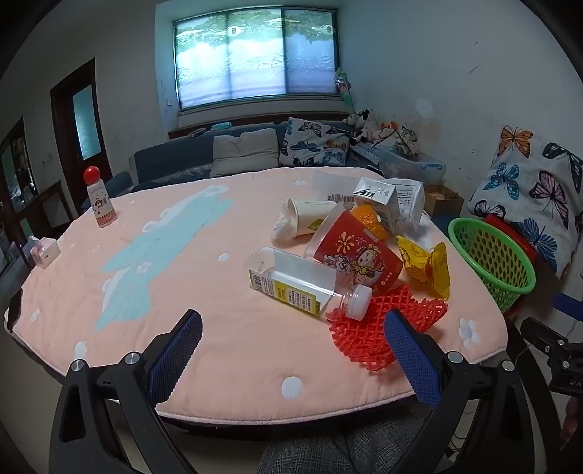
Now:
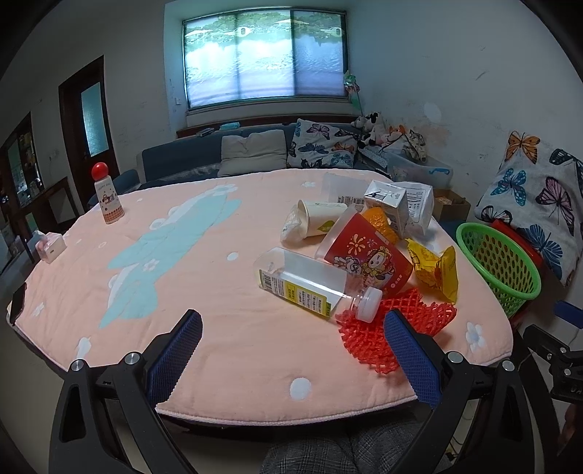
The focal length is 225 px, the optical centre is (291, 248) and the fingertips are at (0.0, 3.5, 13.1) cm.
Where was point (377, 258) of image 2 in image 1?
[366, 255]
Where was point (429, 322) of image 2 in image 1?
[419, 318]
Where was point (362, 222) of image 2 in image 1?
[350, 219]
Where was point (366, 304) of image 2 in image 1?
[356, 302]
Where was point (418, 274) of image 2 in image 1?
[409, 271]
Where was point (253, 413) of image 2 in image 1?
[247, 412]
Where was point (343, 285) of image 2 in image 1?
[333, 283]
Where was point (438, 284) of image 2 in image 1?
[429, 281]
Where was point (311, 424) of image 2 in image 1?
[304, 422]
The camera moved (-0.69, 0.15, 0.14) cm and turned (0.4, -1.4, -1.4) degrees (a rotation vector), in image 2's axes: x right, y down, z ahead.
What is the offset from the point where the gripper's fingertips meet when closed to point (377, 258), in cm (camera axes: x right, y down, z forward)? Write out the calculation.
In image 1: (366, 255)
Lens distortion: small
Without the rotation = (366, 255) rotated by (-0.4, 1.4, 1.4) degrees = (372, 259)
Shift in x = 372 - 377 = -5 px, too small to triangulate
Estimated depth ≈ 25.4 cm
Right of the camera ≈ 10.3 cm
Down from the camera ≈ 1.2 cm
Offset = (right, down, depth) - fingertips = (10.3, 1.2, 25.4) - (0.0, 3.5, 13.1) = (10.3, -2.3, 12.3) cm
Is that point where the fingertips would close? no
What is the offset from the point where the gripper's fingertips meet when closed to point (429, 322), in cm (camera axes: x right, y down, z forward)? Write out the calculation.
In image 1: (419, 318)
Lens distortion: too large to triangulate
Estimated depth ≈ 18.3 cm
Right of the camera ≈ 13.7 cm
Down from the camera ≈ 7.3 cm
Offset = (right, down, depth) - fingertips = (13.7, 7.3, 18.3) - (0.0, 3.5, 13.1) = (13.7, 3.8, 5.2) cm
Is that point where the fingertips would close? no
